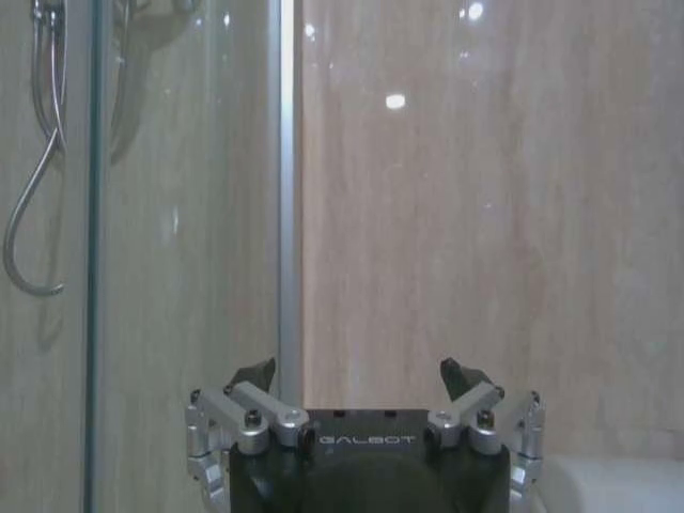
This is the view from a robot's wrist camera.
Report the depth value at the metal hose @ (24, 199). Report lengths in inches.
25.1 in

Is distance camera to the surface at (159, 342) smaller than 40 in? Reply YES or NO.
YES

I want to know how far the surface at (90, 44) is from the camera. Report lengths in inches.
9.1 in

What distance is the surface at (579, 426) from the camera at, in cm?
50.8 cm

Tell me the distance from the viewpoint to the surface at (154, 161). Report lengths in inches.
24.1 in

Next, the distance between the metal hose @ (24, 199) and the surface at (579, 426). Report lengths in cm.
99.3 cm

